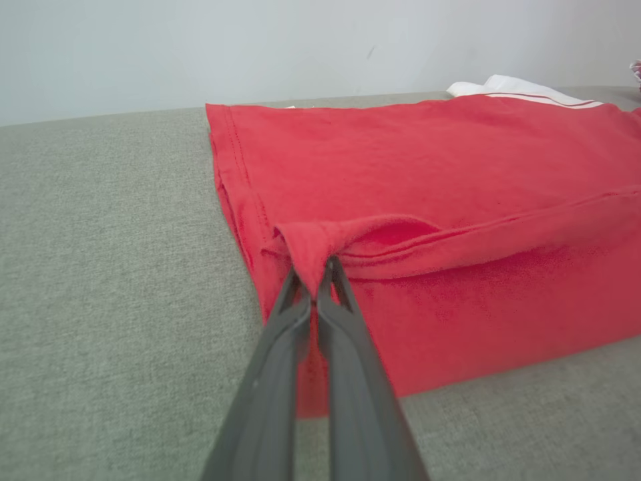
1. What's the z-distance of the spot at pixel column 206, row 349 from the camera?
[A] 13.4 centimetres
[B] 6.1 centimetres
A
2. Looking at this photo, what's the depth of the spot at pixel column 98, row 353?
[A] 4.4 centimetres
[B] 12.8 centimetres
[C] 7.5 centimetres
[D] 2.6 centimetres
B
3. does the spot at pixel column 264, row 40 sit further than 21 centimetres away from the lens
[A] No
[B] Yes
B
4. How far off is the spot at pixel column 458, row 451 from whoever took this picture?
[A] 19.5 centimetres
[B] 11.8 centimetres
B
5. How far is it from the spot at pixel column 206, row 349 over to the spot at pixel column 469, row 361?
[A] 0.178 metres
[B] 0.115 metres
B
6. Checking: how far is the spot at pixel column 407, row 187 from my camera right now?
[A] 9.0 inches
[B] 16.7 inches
A
